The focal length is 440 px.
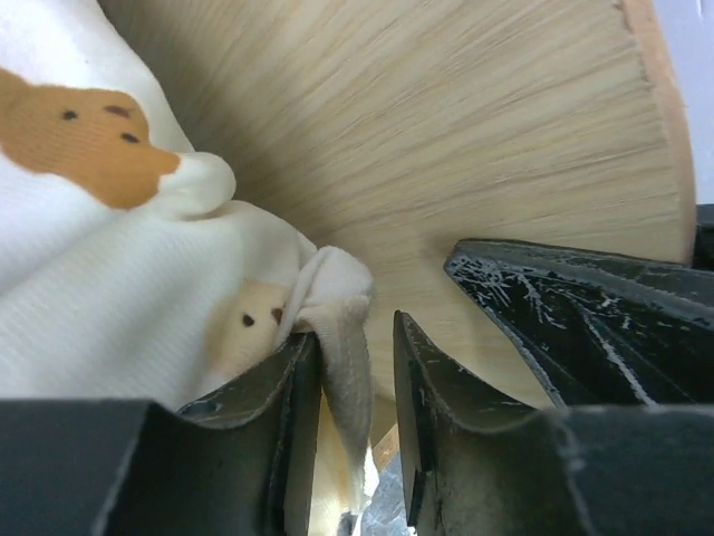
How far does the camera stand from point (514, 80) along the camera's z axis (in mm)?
85

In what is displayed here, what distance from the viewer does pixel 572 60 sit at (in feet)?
0.249

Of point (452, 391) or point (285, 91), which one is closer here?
point (452, 391)

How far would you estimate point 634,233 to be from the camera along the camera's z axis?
88 millimetres

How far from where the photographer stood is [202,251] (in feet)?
0.347

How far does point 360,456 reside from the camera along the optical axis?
0.133m

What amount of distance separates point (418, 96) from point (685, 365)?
81 mm

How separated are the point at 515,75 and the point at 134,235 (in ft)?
0.284

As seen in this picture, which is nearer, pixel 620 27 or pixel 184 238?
pixel 620 27

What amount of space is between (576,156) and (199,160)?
0.089m

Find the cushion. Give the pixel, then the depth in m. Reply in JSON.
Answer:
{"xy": [325, 290], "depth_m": 0.121}

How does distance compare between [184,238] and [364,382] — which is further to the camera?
[364,382]

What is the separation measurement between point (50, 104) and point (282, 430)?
0.095 metres

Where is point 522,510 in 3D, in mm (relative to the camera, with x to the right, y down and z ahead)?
(16, 24, 42)

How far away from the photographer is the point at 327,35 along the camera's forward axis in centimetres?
11.2

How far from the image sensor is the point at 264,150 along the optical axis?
0.164 m

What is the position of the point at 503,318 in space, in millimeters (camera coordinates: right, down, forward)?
(38, 14, 120)

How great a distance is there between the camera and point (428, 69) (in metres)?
0.097
